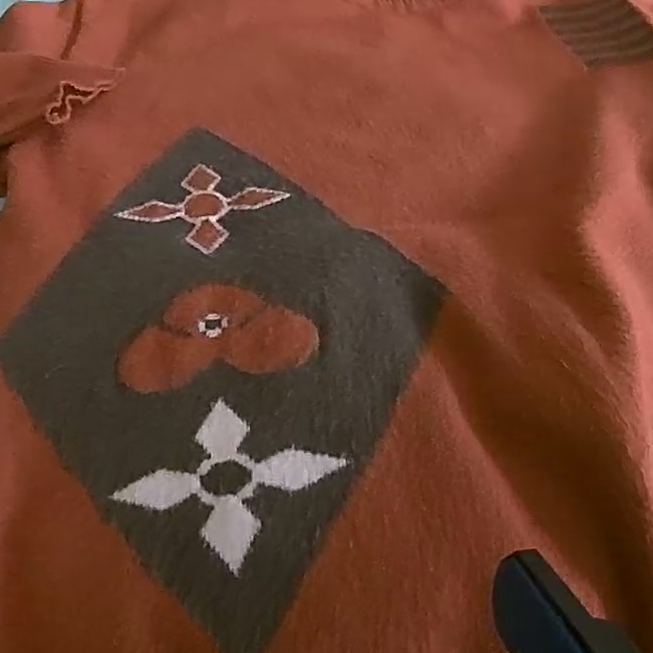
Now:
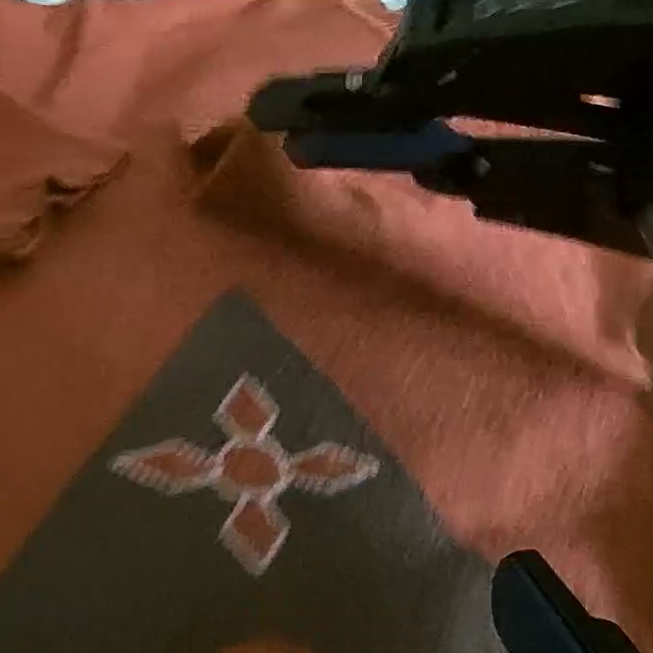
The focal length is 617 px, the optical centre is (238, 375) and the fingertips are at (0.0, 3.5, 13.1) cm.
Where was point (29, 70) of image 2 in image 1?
[51, 41]
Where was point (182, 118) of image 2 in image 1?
[159, 45]
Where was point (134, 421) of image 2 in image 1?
[129, 199]
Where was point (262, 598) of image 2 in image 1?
[209, 265]
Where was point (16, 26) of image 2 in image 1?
[38, 19]
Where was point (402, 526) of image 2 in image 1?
[308, 221]
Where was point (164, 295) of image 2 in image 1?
[148, 136]
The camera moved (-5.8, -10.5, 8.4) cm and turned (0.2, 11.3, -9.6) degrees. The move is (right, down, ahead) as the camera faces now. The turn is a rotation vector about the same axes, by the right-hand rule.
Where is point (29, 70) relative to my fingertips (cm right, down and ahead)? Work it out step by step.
Match in image 1: (51, 41)
Lens distortion: too large to triangulate
Depth by eye ≈ 24.2 cm
Right of the camera ≈ -9.4 cm
Down from the camera ≈ -13.7 cm
From the fingertips = (right, down, depth) - fingertips = (-9.4, -13.7, 24.2) - (0.0, 3.5, 13.1) = (-9.4, -17.2, 11.1) cm
Between the fingers? no
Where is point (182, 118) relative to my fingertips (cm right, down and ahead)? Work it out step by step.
Match in image 1: (159, 45)
Lens distortion: too large to triangulate
Depth by eye ≈ 24.9 cm
Right of the camera ≈ -2.4 cm
Down from the camera ≈ -11.1 cm
From the fingertips = (right, down, depth) - fingertips = (-2.4, -11.1, 24.9) - (0.0, 3.5, 13.1) = (-2.4, -14.6, 11.8) cm
Between the fingers? no
